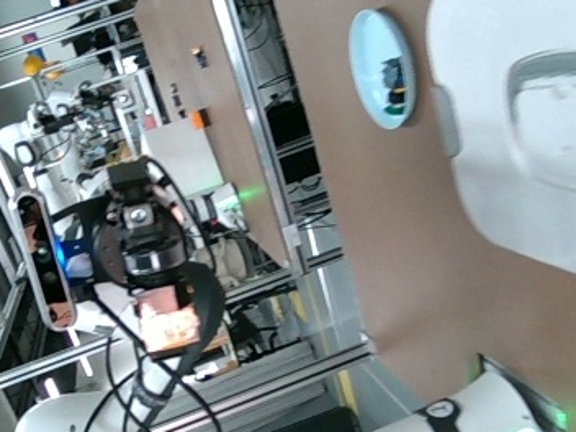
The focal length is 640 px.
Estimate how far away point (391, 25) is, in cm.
90.2
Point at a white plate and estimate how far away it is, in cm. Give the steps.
Position in the image: (380, 51)
Edges: (372, 10), (392, 128)
Span in the image = sqrt((392 - 372)^2 + (128 - 10)^2) = 120 px
Actual span: about 17.8 cm
Distance = focal length * actual span / span in the image = 640 * 17.8 / 120 = 94.9 cm
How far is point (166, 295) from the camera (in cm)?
38.7
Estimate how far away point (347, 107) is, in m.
1.20
